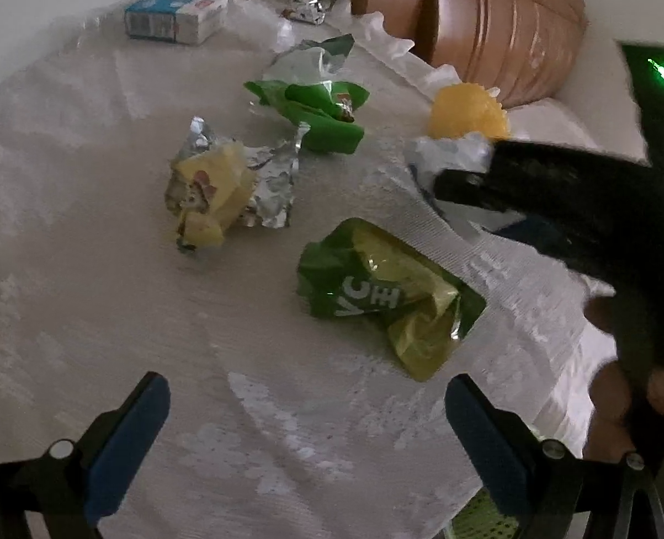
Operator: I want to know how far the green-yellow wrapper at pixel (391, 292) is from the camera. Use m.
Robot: 0.180 m.
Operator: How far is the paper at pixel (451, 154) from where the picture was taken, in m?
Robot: 0.175 m.
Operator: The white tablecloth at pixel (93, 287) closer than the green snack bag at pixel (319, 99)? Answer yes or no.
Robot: Yes.
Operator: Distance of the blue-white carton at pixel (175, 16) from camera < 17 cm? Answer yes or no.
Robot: No.
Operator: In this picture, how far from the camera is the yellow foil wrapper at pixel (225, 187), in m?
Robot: 0.176 m.
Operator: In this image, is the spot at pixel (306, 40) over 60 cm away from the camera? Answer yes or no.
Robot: No.
